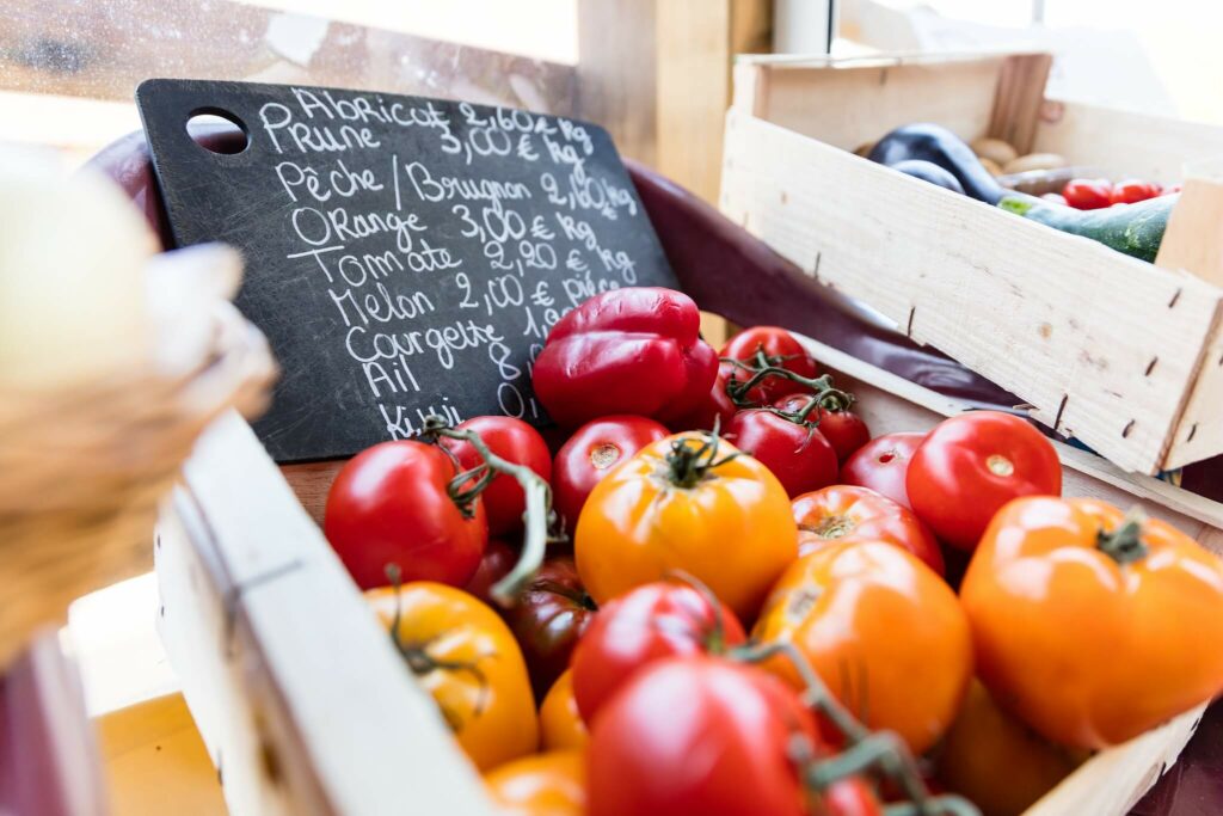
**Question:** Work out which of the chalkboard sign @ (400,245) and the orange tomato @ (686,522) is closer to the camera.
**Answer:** The orange tomato

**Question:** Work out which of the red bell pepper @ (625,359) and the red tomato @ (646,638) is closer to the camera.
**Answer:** The red tomato

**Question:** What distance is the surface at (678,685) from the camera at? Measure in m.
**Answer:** 0.345 m

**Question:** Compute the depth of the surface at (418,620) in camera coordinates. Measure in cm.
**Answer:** 44.3 cm

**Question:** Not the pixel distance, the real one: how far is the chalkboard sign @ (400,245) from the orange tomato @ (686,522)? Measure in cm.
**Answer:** 28.5 cm

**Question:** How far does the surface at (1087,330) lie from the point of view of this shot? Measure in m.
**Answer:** 0.578 m

